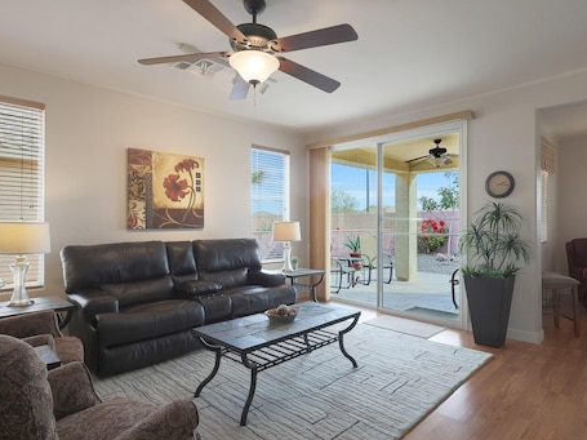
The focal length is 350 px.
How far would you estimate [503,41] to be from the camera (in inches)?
104

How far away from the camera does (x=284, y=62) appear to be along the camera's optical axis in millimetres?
2260

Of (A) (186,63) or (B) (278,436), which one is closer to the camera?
(B) (278,436)

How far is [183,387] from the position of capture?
2664mm

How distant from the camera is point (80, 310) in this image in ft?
9.84

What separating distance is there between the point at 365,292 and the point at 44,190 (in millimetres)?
4000

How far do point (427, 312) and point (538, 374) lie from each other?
167 centimetres

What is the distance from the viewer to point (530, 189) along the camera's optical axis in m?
3.39

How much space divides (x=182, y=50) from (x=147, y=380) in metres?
2.60

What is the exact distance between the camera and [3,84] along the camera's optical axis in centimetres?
328

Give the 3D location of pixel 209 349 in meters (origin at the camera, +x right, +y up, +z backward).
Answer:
(-0.56, -0.88, -2.44)

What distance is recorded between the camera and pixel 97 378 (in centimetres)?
283

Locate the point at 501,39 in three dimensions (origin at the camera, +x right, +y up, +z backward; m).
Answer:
(1.59, 1.37, -2.61)

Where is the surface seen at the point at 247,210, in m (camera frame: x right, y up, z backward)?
(-0.62, 0.12, -4.95)

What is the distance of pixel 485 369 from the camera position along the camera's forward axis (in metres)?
2.84

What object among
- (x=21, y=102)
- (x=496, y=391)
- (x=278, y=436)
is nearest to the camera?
(x=278, y=436)

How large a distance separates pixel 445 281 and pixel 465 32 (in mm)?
2814

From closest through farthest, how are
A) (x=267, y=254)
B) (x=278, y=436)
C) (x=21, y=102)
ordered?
(x=278, y=436)
(x=21, y=102)
(x=267, y=254)

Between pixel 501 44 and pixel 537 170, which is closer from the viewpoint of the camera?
pixel 501 44

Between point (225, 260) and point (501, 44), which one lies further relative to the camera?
point (225, 260)

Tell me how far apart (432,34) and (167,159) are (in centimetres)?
305

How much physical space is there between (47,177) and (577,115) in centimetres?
606

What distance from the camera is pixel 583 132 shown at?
5167mm
